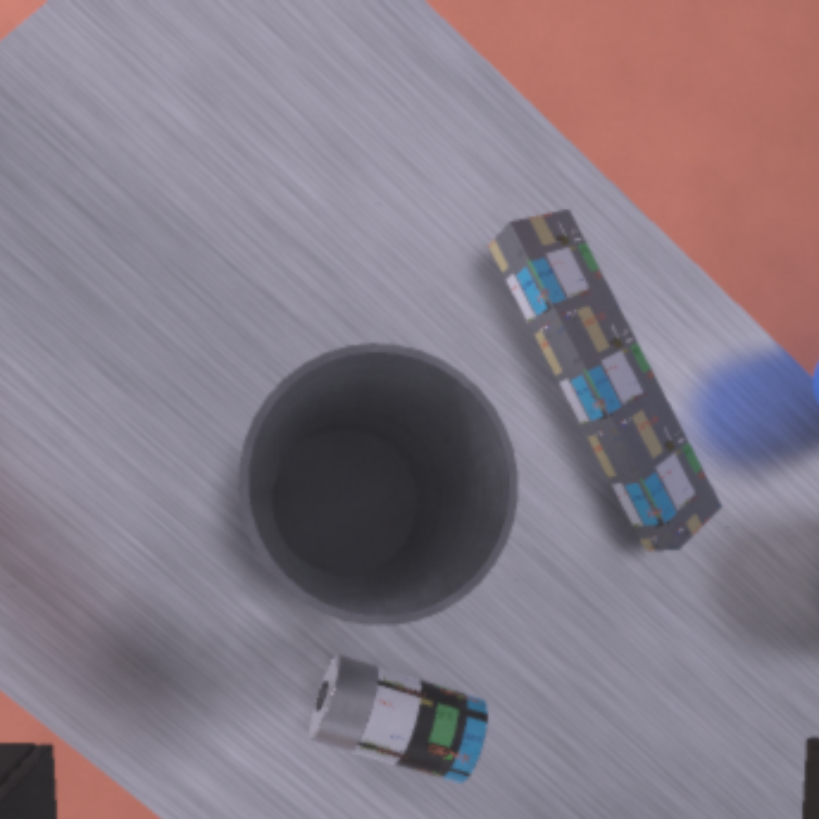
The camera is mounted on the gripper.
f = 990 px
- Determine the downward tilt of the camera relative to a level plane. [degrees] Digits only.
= 74
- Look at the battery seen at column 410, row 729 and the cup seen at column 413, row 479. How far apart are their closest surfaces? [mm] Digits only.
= 24
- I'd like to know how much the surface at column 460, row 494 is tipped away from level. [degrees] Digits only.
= 80
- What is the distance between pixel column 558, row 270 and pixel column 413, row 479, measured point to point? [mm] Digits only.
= 107
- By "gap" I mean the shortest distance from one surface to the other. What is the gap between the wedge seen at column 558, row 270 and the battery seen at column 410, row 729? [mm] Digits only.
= 99
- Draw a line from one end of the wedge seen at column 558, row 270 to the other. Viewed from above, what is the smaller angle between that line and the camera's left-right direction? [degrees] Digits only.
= 62
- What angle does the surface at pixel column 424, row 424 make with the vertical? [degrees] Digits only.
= 10
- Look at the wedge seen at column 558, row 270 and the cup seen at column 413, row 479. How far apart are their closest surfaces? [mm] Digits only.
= 70
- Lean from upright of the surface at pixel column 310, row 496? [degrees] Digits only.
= 90
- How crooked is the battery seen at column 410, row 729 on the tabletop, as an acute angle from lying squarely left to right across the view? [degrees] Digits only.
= 18
